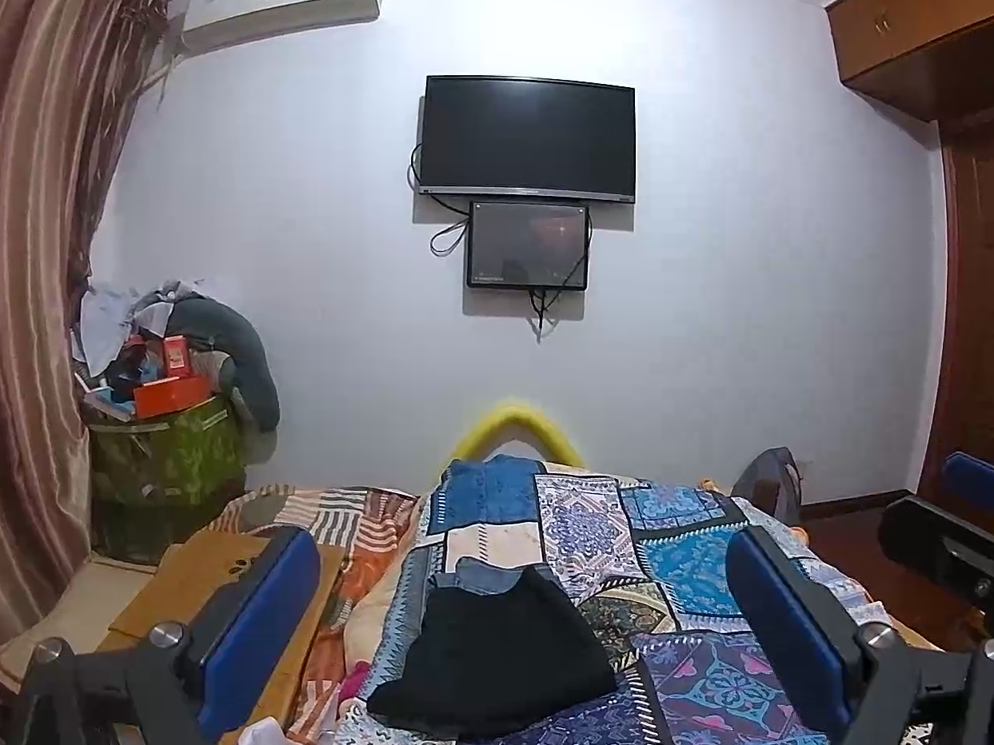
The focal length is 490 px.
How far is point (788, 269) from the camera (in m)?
1.689
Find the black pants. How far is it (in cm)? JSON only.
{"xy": [497, 664], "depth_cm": 46.5}
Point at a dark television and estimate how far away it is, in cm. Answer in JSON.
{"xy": [530, 137], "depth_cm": 146.0}
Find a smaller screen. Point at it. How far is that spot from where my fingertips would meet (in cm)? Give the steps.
Where the fingertips would meet: at (522, 520), depth ≈ 13.1 cm
Smaller screen: at (530, 243), depth ≈ 153.2 cm
Forward = object depth - fingertip depth = 153.2 - 13.1 = 140.1 cm
Right of the fingertips ≈ 2.4 cm
Down from the fingertips ≈ -51.3 cm
Total distance = √(forward² + right² + down²) = √(140.1² + 2.4² + (-51.3)²) = 149.2 cm
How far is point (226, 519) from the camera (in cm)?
96.5
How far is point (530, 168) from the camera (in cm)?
148.0
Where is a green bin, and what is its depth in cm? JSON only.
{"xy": [168, 452], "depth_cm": 116.8}
